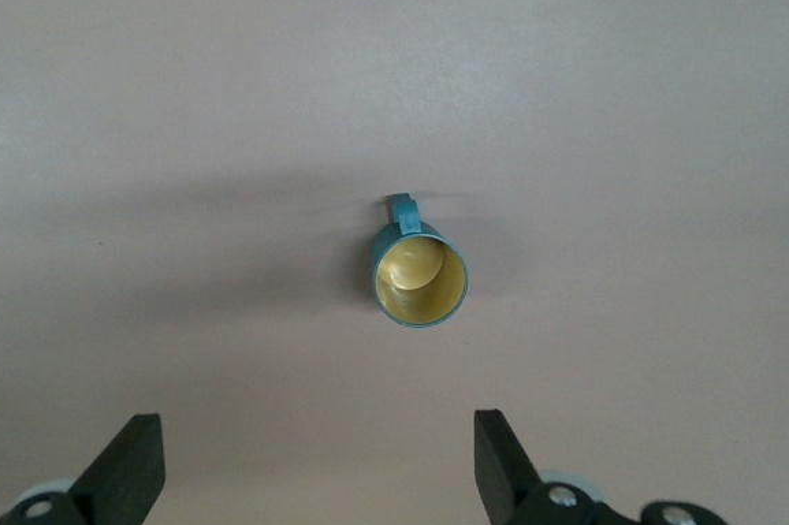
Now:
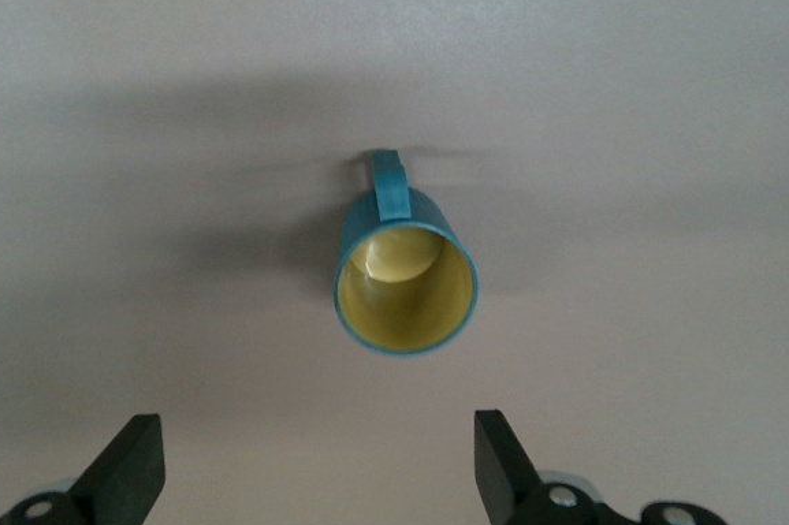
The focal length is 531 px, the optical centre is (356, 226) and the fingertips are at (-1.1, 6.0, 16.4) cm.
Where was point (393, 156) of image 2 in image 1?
[406, 196]
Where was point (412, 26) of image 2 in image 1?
[414, 112]
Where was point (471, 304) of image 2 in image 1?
[467, 286]
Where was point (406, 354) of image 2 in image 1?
[423, 326]
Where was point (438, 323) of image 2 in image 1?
[445, 304]
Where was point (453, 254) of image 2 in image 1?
[451, 257]
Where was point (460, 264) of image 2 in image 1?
[457, 263]
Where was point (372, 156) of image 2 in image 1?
[391, 197]
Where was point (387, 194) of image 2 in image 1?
[405, 217]
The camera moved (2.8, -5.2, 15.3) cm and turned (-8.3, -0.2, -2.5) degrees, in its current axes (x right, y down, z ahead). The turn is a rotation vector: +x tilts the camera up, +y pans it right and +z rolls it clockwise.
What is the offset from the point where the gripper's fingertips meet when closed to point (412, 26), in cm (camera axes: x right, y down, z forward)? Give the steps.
Match in image 1: (414, 112)
Lens distortion: small
With the camera's turn undone = (414, 112) rotated by (8.3, 0.2, 2.5) degrees = (425, 31)
Shift in x = 425 - 412 = 13 px
Pixels from centre = 425 - 356 = 69 px
Depth = (focal length × move right - pixels from centre × move ahead) / shift = (531 × 2.8 - 69 × 15.3) / 13 = (1486.8 - 1055.7) / 13 = 431.1 / 13 = 33.2 cm
Right of the camera = (x - centre x) × depth / focal length = (412 - 356) × 33.2 / 531 = 3.5 cm
Down from the camera = (y - centre y) × depth / focal length = (26 - 226) × 33.2 / 531 = -12.5 cm
Offset = (right, down, depth) - fingertips = (3.5, -12.5, 33.2) - (-1.1, 6.0, 16.4) = (4.6, -18.5, 16.8) cm
Between the fingers? no
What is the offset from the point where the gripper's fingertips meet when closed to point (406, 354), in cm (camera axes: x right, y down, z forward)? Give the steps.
Match in image 1: (423, 326)
Lens distortion: small
With the camera's turn undone = (423, 326) rotated by (8.3, 0.2, 2.5) degrees = (421, 251)
Shift in y = 251 - 354 = -103 px
Pixels from centre = 251 - 226 = 25 px
Depth = (focal length × move down - pixels from centre × move ahead) / shift = (531 × (-5.2) - 25 × 15.3) / (-103) = (-2761.2 - 382.5) / (-103) = -3143.7 / (-103) = 30.5 cm
Right of the camera = (x - centre x) × depth / focal length = (406 - 356) × 30.5 / 531 = 2.9 cm
Down from the camera = (y - centre y) × depth / focal length = (354 - 226) × 30.5 / 531 = 7.4 cm
Offset = (right, down, depth) - fingertips = (2.9, 7.4, 30.5) - (-1.1, 6.0, 16.4) = (4.0, 1.4, 14.1) cm
Between the fingers? no
